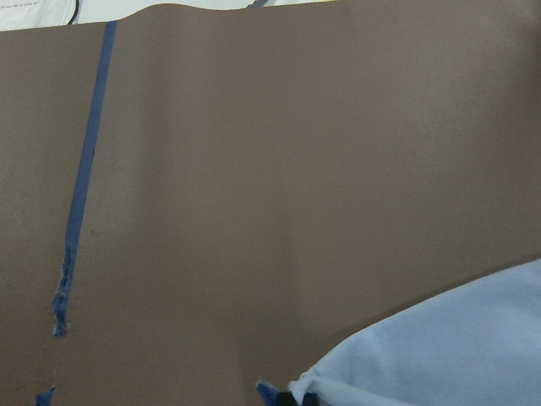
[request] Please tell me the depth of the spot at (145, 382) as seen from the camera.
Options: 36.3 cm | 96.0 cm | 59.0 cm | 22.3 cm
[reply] 22.3 cm
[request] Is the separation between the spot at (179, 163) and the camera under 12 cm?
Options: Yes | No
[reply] No
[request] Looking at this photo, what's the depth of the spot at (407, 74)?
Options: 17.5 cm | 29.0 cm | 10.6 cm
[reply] 29.0 cm
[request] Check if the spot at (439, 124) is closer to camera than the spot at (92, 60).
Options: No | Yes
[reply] Yes
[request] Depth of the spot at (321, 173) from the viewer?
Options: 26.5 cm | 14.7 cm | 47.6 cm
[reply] 26.5 cm
